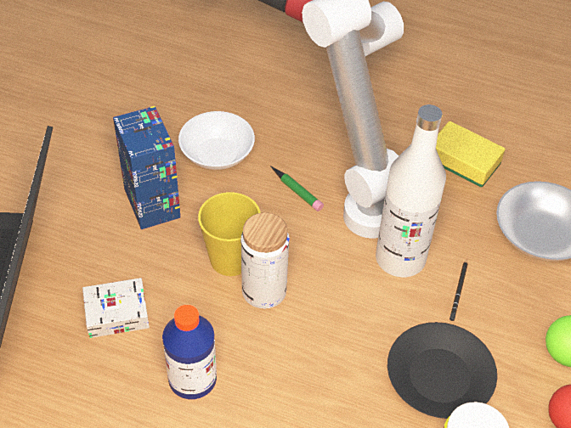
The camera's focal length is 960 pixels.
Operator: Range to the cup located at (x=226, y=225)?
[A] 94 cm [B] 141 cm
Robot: [B] 141 cm
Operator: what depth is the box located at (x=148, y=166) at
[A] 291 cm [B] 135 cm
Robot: [B] 135 cm
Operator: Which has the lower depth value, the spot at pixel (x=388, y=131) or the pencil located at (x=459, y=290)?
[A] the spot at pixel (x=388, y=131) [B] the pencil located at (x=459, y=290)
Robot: [B] the pencil located at (x=459, y=290)
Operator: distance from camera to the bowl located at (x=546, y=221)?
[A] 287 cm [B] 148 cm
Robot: [B] 148 cm
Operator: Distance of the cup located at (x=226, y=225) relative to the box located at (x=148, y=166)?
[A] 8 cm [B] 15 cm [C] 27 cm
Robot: [B] 15 cm
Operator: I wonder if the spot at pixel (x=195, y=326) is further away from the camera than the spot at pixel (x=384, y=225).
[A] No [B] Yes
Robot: [A] No
